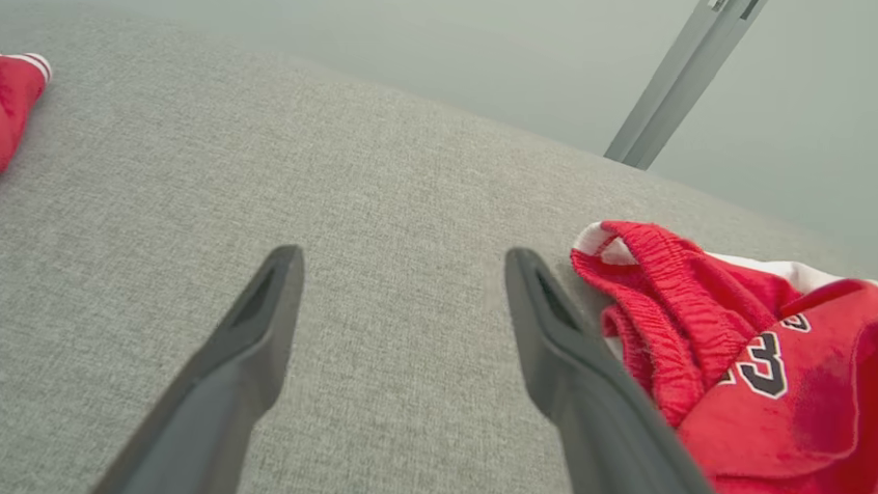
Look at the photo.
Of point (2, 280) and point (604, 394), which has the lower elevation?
Point (2, 280)
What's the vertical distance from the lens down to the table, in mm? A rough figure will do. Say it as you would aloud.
One hundred sixty millimetres
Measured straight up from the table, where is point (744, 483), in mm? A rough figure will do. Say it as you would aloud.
Thirty-six millimetres
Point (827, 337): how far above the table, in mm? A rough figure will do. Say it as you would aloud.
Fifty-four millimetres
